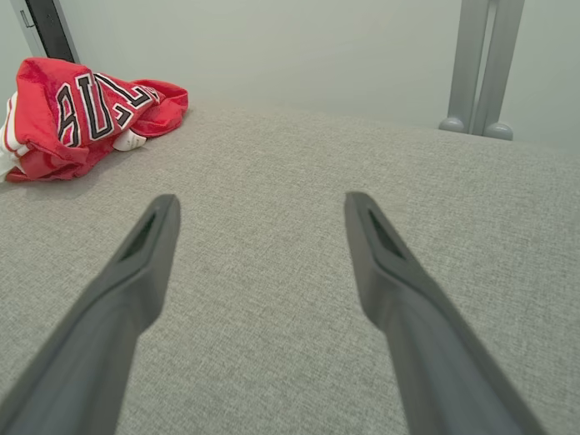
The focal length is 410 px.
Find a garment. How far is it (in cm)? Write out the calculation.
Location: (80, 117)
Edge pixels: (70, 178), (93, 71)
Apparent size = sqrt((93 - 70)^2 + (178 - 71)^2) = 109 px
Physical size: about 10.0 cm
Depth = focal length * physical size / apparent size = 410 * 10.0 / 109 = 37.6 cm
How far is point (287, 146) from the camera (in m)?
0.387
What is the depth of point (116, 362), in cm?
6.8
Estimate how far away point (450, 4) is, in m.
0.593
